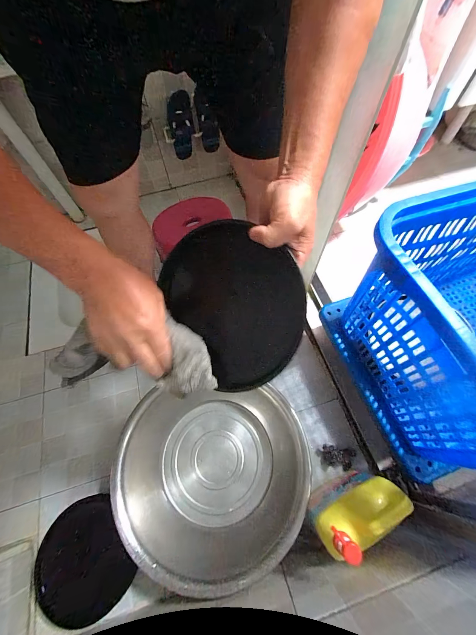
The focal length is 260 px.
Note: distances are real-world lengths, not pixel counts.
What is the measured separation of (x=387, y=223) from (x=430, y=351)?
0.222 m

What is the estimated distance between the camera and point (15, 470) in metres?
0.748

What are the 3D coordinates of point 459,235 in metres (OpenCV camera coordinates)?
(0.453, -0.169, 0.531)

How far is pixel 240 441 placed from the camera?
2.453 ft

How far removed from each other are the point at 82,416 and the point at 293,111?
90.4 centimetres

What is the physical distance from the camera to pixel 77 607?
54.3cm

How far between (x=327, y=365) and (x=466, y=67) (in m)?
0.918

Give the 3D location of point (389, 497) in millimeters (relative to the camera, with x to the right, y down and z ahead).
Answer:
(280, 333, 480)

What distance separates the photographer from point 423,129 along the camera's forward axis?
2.699 ft

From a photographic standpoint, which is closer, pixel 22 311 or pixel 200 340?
pixel 200 340

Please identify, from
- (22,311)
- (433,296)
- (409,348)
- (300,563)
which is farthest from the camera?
(22,311)

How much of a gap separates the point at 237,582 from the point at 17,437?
738 mm

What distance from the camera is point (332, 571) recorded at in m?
0.485

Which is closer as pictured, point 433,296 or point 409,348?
point 433,296

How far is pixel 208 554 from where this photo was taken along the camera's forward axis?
61.1cm

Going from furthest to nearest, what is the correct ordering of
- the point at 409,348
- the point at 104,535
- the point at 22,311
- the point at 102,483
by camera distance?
the point at 22,311 → the point at 102,483 → the point at 104,535 → the point at 409,348

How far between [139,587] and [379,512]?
22.47 inches

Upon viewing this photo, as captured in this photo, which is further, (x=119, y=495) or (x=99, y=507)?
(x=99, y=507)

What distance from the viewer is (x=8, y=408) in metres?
0.794

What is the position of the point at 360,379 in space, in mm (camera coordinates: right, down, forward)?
(305, 154, 647)

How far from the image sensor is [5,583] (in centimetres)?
55.7

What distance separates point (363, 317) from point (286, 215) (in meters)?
0.380

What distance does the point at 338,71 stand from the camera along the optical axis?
0.277 metres
